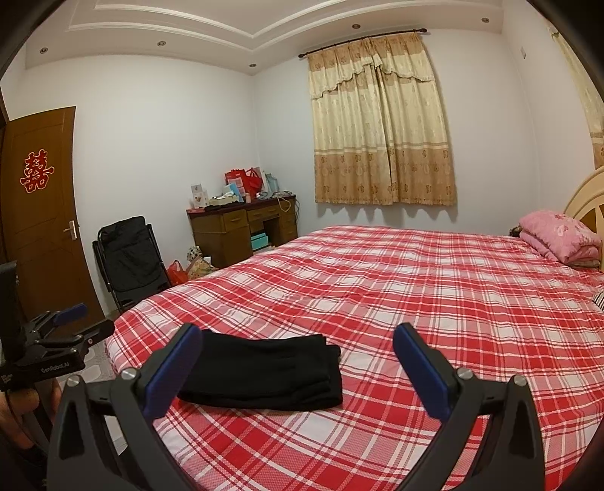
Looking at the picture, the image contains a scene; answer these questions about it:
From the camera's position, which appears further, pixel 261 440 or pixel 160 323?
pixel 160 323

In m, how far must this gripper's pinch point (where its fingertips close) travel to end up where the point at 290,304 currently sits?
0.481

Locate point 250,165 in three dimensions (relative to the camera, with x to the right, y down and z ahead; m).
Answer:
(-0.550, -1.136, 2.739)

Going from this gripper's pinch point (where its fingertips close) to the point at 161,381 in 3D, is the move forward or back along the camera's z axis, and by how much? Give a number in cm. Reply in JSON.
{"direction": "back", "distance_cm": 5.4}

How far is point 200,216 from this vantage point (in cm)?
210.2

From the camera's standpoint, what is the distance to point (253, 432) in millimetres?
245

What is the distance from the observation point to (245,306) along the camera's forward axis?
1.978ft

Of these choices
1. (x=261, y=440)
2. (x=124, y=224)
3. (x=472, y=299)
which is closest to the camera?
(x=261, y=440)

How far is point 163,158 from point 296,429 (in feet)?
7.857

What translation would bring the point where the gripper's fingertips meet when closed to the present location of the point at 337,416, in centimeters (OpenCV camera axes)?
(5.8, 18.2, 13.5)

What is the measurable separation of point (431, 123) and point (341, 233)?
4.849 ft

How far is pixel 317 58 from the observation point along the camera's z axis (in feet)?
6.345

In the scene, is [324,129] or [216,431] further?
[324,129]

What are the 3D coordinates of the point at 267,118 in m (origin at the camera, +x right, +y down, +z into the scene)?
(-0.354, -1.784, 2.624)

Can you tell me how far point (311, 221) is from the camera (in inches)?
107.45

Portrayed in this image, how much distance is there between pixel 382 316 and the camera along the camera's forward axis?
0.499m

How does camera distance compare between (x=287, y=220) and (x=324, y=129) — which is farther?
(x=287, y=220)

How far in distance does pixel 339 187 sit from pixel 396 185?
617 mm

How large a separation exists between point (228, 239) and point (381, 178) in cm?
152.3

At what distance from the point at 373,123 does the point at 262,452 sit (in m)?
2.421

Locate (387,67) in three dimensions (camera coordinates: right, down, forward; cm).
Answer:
(91.8, -186.9, 160.0)

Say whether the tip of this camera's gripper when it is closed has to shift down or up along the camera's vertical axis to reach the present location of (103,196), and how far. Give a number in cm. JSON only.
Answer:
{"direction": "up", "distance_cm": 55.9}

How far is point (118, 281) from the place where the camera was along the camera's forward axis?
145.7cm

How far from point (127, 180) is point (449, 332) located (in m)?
2.363

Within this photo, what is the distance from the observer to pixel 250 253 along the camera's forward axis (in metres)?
2.186

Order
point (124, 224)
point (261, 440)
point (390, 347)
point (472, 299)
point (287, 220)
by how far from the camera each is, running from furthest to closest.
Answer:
point (287, 220) > point (124, 224) > point (472, 299) > point (390, 347) > point (261, 440)

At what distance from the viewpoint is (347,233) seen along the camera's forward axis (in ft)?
4.391
